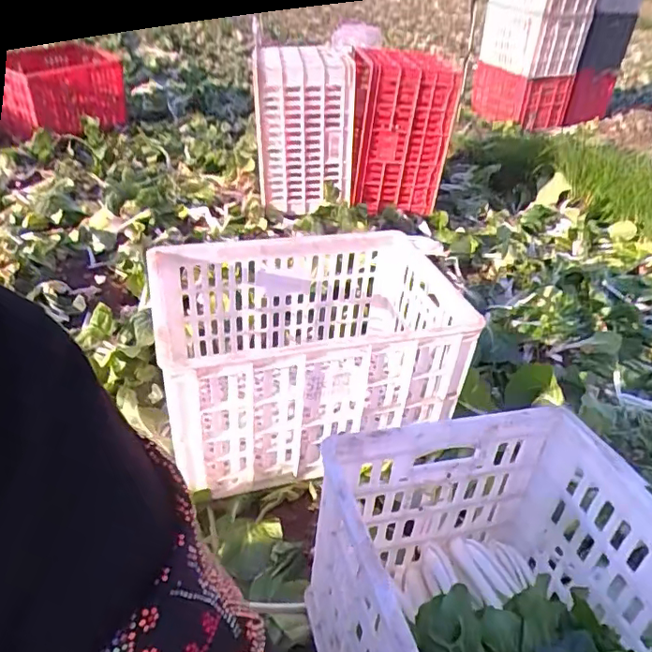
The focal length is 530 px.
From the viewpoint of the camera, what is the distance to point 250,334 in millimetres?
1090

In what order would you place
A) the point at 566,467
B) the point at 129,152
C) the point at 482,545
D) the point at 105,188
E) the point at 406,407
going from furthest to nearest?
the point at 129,152, the point at 105,188, the point at 406,407, the point at 482,545, the point at 566,467

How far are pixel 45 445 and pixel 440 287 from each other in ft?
2.874

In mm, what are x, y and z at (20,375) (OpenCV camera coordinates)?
(-104, 17, 181)

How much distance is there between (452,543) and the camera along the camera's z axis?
0.758 m

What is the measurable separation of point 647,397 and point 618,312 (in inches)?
10.10

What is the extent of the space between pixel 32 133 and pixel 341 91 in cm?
129.7

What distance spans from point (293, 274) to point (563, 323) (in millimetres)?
655

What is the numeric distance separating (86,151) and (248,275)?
54.01 inches

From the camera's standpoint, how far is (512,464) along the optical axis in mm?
734

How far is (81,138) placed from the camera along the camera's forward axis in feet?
6.646

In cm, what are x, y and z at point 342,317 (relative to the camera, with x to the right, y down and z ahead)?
(3.5, -1.9, 114.4)

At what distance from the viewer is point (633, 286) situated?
5.524ft

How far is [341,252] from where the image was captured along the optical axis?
104.8cm

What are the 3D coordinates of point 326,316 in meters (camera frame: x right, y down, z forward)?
(0.001, -0.021, 1.138)

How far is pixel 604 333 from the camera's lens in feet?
4.130

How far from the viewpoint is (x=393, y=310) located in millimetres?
1123

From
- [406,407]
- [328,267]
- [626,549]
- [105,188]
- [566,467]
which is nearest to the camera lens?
[626,549]

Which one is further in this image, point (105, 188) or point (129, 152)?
point (129, 152)

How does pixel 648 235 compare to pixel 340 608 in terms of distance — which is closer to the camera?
pixel 340 608

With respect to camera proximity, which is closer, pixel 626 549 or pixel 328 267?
pixel 626 549

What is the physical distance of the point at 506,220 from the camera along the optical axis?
1.869 meters

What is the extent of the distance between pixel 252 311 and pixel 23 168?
4.406ft
